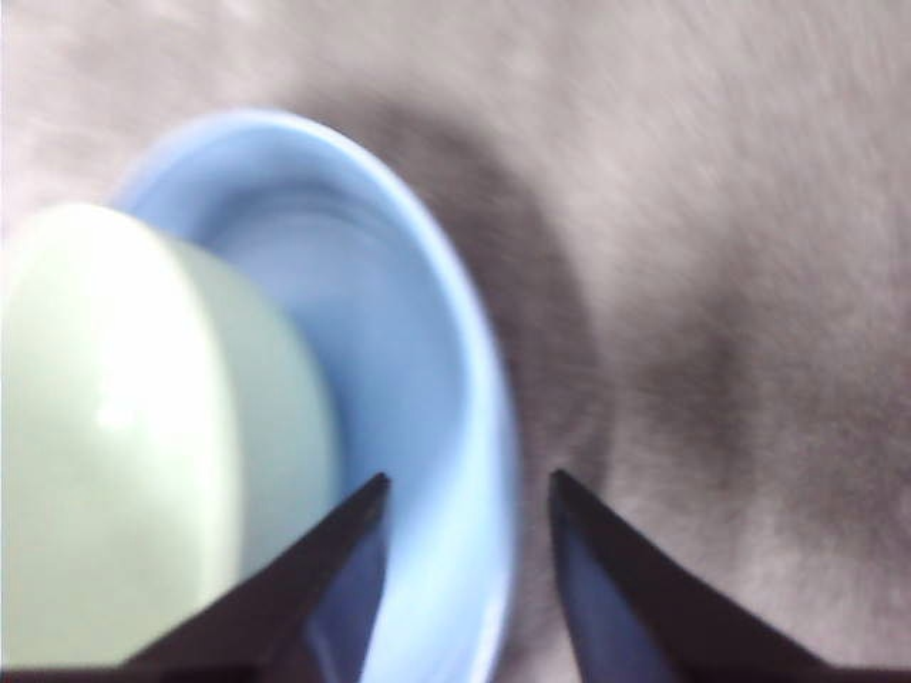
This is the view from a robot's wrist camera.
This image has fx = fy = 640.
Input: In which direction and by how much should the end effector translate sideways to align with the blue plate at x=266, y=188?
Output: 6.2 centimeters left, more or less.
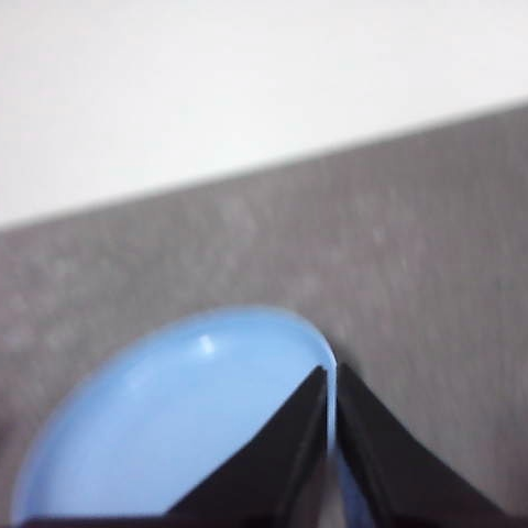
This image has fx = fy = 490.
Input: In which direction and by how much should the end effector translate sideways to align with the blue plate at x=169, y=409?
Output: 11.2 centimeters left, more or less.
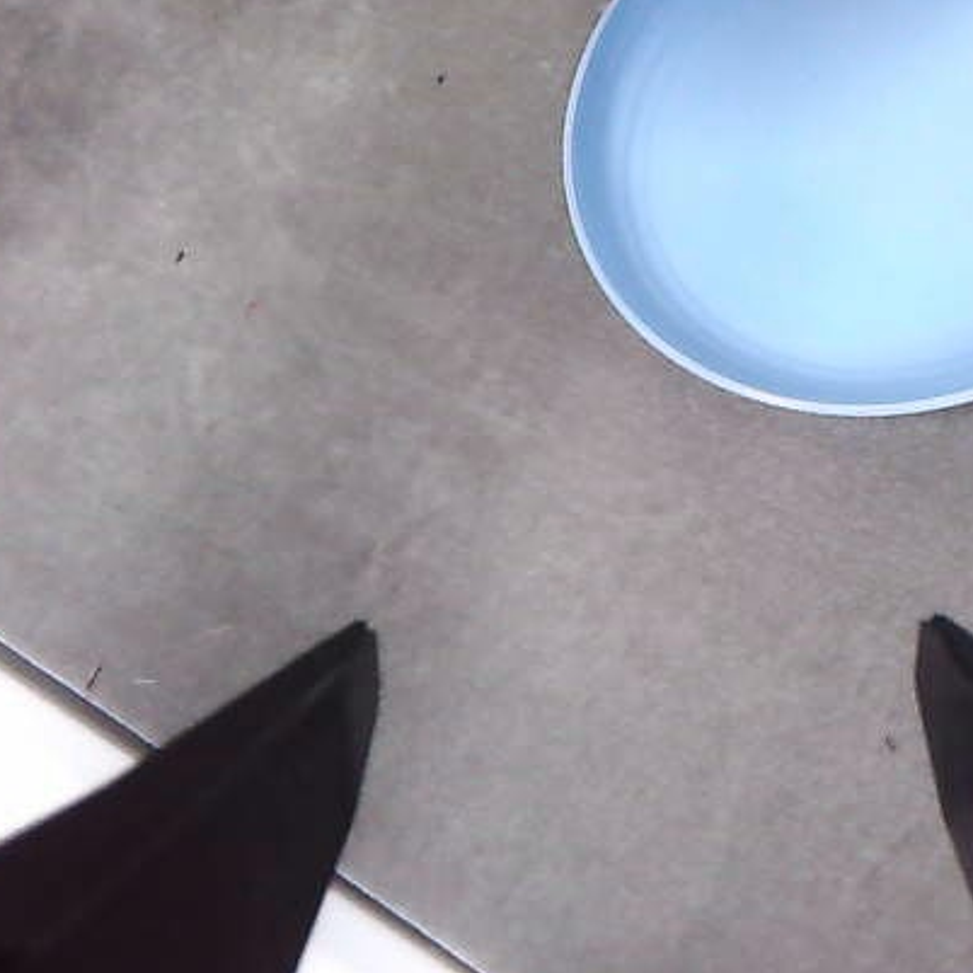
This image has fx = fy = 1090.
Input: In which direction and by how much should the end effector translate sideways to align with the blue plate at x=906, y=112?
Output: 8.5 centimeters right, more or less.
